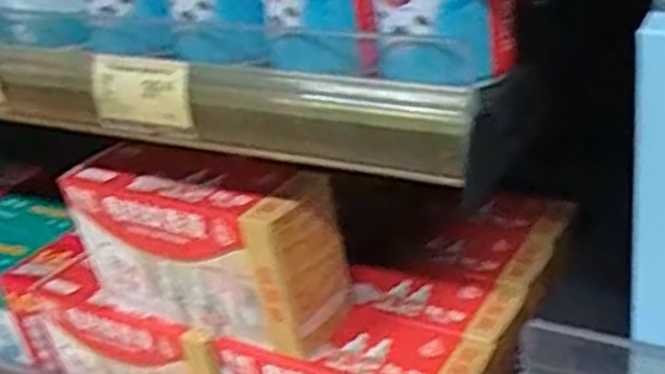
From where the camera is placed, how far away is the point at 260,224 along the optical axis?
0.471 meters

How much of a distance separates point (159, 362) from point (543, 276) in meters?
0.284

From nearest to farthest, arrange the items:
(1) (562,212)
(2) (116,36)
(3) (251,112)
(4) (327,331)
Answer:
(3) (251,112) → (2) (116,36) → (4) (327,331) → (1) (562,212)

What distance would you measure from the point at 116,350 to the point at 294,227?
0.705 feet

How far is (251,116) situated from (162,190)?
5.63 inches

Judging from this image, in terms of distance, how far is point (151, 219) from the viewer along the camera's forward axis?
1.718 feet

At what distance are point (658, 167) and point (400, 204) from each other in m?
0.325

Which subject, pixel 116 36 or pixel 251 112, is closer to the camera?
pixel 251 112

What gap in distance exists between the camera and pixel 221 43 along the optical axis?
420 mm

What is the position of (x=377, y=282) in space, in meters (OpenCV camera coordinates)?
(0.034, 0.070, 0.573)

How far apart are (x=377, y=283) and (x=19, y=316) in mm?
311

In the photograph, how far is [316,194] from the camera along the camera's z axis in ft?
1.589

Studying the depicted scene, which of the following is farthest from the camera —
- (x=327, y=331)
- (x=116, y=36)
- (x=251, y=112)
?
(x=327, y=331)

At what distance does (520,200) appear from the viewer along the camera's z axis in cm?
62.8

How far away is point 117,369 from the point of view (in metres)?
0.628

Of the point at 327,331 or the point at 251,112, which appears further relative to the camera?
the point at 327,331

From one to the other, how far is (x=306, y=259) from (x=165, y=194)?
0.349ft

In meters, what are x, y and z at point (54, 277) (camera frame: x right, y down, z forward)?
(-0.214, 0.072, 0.665)

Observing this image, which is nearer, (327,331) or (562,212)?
(327,331)

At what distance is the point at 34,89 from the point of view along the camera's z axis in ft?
1.606

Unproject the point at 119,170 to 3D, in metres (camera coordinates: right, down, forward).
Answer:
(-0.140, -0.011, 0.561)

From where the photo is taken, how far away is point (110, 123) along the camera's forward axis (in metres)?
0.456

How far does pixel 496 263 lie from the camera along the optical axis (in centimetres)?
56.7
